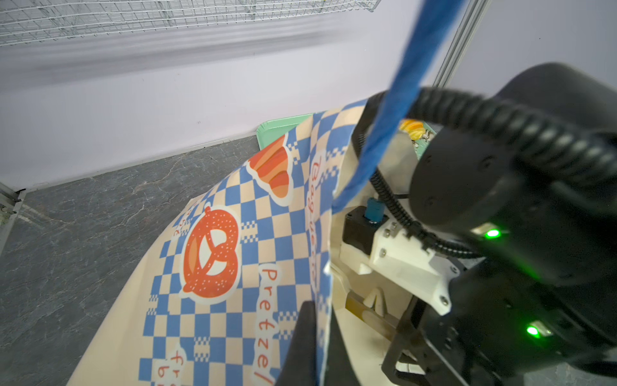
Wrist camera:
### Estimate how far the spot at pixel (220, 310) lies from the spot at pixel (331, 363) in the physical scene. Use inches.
4 in

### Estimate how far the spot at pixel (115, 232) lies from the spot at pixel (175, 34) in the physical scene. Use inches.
14 in

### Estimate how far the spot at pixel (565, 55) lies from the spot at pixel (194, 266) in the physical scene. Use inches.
33 in

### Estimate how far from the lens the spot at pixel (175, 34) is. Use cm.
40 cm

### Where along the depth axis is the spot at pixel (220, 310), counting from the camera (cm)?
14 cm

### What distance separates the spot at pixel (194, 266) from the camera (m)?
0.16 m

